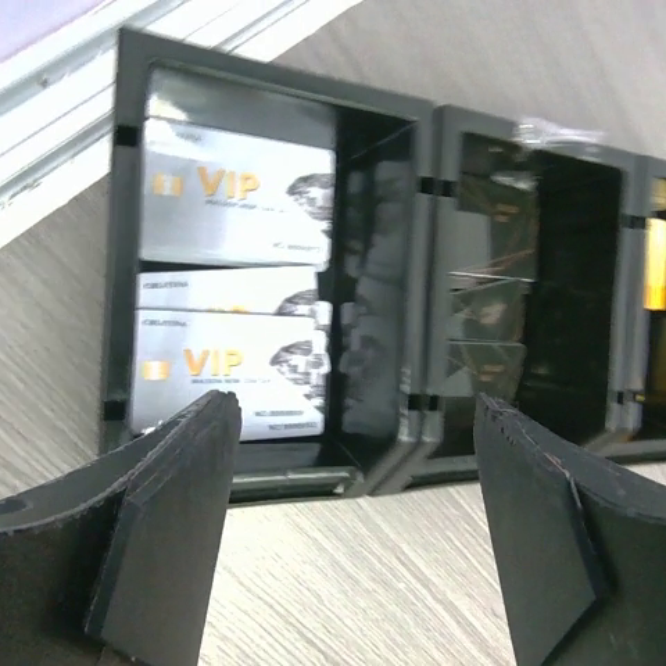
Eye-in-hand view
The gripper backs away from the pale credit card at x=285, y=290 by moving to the right.
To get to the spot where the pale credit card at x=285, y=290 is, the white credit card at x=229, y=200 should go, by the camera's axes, 2 centimetres right, 4 centimetres down and 2 centimetres forward.
